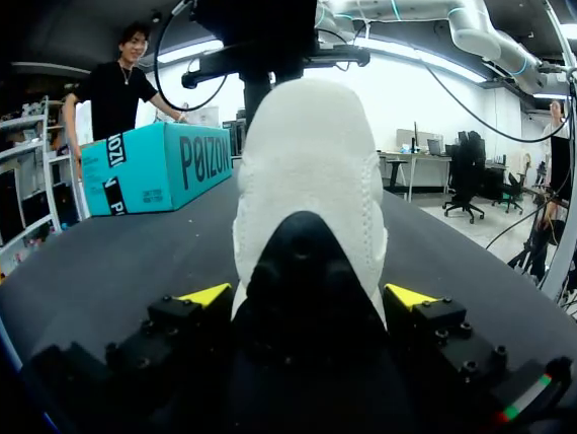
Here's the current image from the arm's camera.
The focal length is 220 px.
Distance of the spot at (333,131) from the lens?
7.7 centimeters

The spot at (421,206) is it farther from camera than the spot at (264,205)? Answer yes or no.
yes

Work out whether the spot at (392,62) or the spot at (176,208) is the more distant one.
the spot at (392,62)

